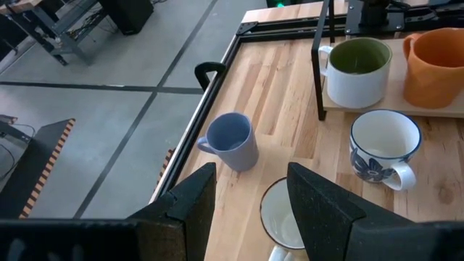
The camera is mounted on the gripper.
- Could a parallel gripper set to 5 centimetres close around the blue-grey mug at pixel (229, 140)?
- no
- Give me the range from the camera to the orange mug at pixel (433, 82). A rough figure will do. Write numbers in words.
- thirty-four centimetres
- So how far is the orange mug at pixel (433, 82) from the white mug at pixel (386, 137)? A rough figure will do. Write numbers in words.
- ten centimetres
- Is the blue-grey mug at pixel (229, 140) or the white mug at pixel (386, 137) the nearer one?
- the white mug
